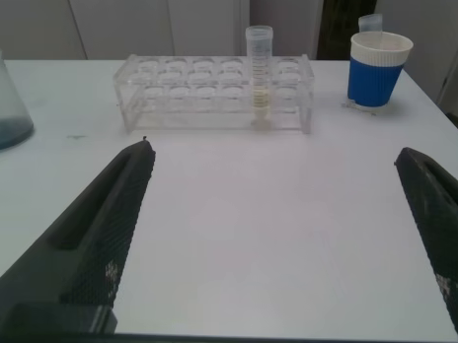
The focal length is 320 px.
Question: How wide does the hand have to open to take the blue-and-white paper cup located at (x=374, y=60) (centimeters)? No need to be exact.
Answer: 6 centimeters

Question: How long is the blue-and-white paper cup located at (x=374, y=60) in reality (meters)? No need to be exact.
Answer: 0.10 meters

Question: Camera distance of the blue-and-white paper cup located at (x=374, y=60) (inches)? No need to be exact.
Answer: 16 inches

